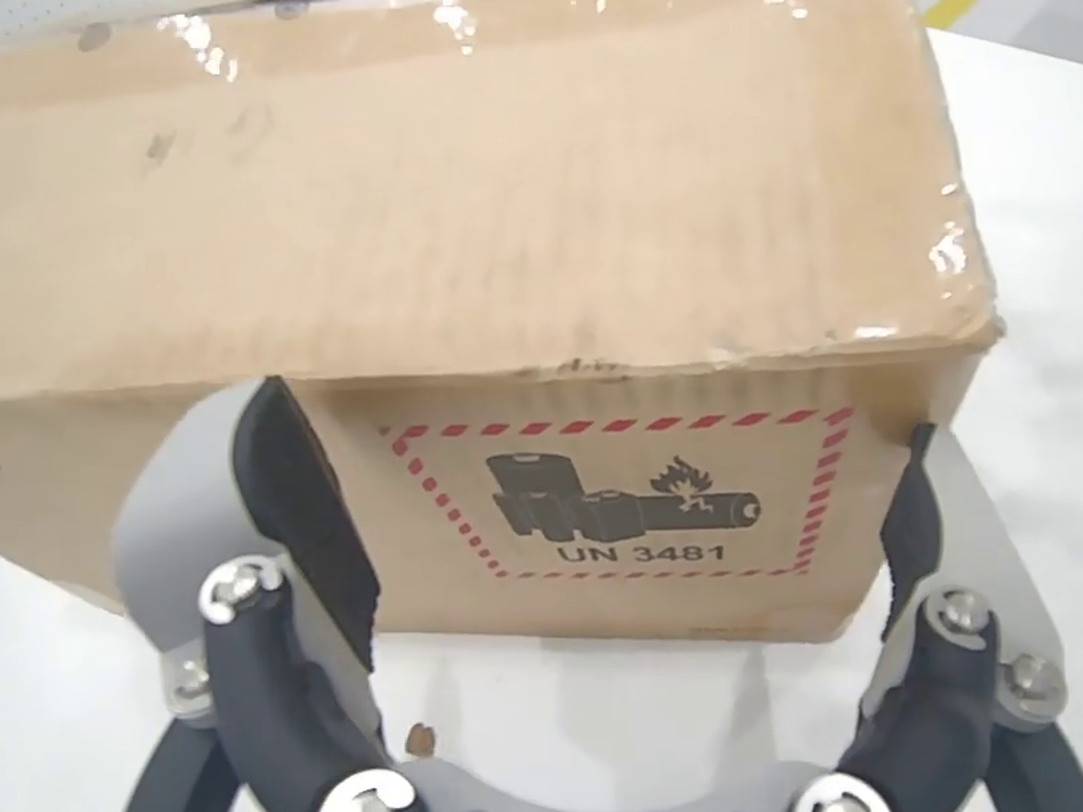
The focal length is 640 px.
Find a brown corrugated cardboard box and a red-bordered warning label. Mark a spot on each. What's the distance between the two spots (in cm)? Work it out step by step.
Brown corrugated cardboard box: pixel (600, 245), depth ≈ 11.2 cm
Red-bordered warning label: pixel (583, 499), depth ≈ 14.4 cm
Difference across the image ≈ 5.0 cm
Depth difference = 14.4 − 11.2 = 3.2 cm
Total distance = √(difference across the image² + depth difference²) = √(5.0² + 3.2²) = 5.9 cm
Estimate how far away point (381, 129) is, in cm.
13.1
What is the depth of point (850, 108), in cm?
11.4
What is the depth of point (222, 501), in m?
0.083
